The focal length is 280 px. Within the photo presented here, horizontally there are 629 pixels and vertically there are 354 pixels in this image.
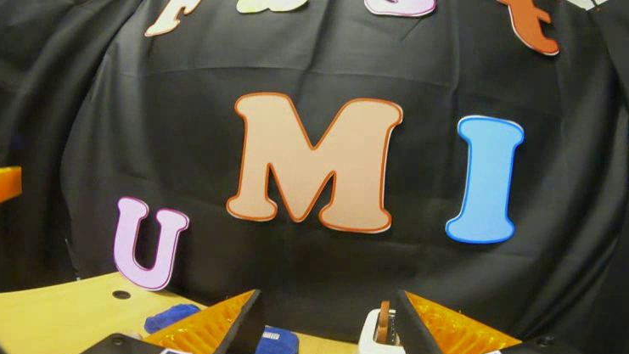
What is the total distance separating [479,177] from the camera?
500 mm

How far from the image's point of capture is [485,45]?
20.71 inches

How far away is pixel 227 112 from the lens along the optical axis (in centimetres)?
63.3

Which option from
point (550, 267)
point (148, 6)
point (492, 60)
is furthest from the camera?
point (148, 6)

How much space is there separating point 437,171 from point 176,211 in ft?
2.122

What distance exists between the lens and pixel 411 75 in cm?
56.0

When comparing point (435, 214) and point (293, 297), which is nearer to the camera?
point (435, 214)

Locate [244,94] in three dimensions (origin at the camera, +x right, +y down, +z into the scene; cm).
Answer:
(-17.3, -22.7, 62.8)

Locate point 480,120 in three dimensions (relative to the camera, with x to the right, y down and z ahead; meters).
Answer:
(0.363, -0.144, 0.509)

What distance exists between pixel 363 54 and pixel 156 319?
84.7cm

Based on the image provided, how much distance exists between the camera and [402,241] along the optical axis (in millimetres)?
545

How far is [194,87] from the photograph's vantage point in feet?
2.119

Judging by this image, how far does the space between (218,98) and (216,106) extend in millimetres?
26

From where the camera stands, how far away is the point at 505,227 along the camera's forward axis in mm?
469

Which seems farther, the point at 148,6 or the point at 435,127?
the point at 148,6

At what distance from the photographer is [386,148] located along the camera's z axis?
1.809ft

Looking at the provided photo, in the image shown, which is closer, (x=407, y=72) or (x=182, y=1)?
(x=407, y=72)

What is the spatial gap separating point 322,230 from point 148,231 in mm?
495

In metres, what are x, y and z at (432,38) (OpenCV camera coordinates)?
(0.290, -0.400, 0.561)

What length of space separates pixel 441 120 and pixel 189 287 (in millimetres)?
829

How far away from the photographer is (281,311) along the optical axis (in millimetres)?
610

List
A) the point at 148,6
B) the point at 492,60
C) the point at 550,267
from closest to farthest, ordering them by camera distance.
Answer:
the point at 550,267 → the point at 492,60 → the point at 148,6

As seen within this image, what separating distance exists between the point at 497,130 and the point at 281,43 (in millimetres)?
584
